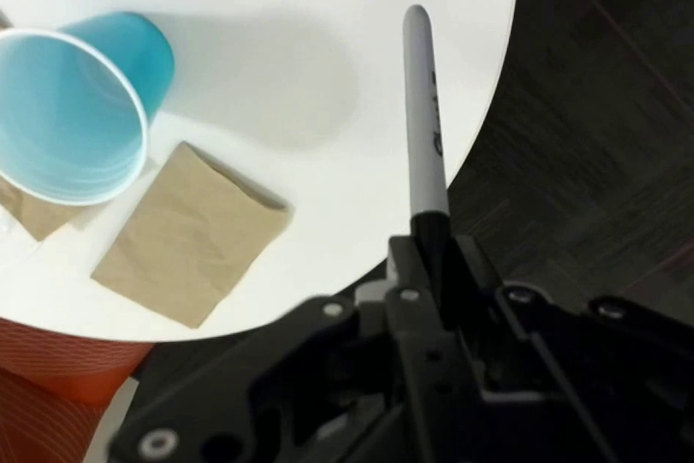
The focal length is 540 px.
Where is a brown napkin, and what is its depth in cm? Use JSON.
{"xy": [191, 237], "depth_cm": 45.6}
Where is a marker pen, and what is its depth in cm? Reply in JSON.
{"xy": [424, 112], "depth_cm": 18.4}
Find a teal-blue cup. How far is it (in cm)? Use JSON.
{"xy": [66, 112], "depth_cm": 34.2}
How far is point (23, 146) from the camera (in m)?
0.309
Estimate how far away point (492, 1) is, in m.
0.357
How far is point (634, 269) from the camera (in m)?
1.382
